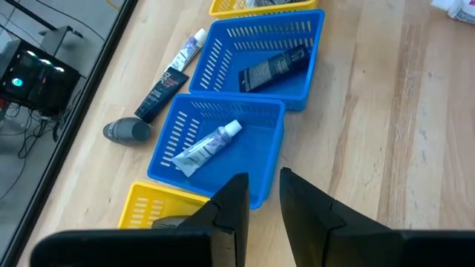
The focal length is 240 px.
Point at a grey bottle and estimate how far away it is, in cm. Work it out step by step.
Location: (128, 130)
Edges: (127, 117), (127, 144)
Size in the image = 144 − 117 = 27 px
Real size ≈ 4.2 cm
Depth = focal length × real size / size in the image = 240 × 4.2 / 27 = 37.3 cm
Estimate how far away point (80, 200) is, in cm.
41.4
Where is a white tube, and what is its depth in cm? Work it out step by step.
Location: (190, 159)
Edges: (180, 168), (238, 123)
Size in the image = √((238 − 180)² + (168 − 123)²) = 73 px
Real size ≈ 9.7 cm
Depth = focal length × real size / size in the image = 240 × 9.7 / 73 = 31.9 cm
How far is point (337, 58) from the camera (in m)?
0.300
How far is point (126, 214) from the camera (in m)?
0.288
